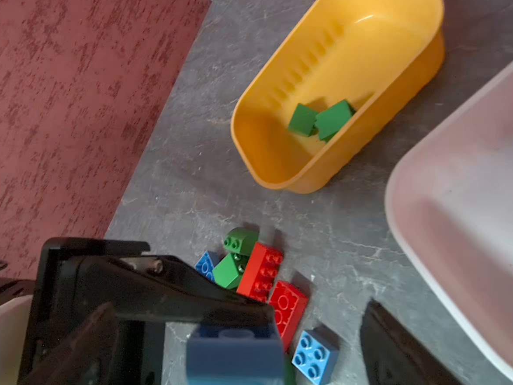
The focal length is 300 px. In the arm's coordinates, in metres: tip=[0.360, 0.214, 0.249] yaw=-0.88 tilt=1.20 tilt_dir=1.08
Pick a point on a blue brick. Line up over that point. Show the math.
Blue brick: pixel (233, 372)
Going straight down, the gripper lands at: (267, 326)
Offset right in the image ≈ -0.004 m
Offset up in the image ≈ -0.012 m
Image right, in the arm's axes = (cos(yaw), sin(yaw)) = (cos(-0.88), sin(-0.88)) = (0.637, -0.771)
Image up, in the arm's axes = (-sin(yaw), cos(yaw)) = (0.771, 0.637)
Move = offset right × image right + offset up × image up = -0.004 × (0.637, -0.771) + (-0.012) × (0.771, 0.637) = (-0.012, -0.005) m
New position = tip + move = (0.360, 0.214) + (-0.012, -0.005) = (0.348, 0.209) m
Distance to move = √((-0.012)² + (-0.005)²) = 0.013 m
Lined up to begin with (within 0.02 m)? 0.013 < 0.02, so yes
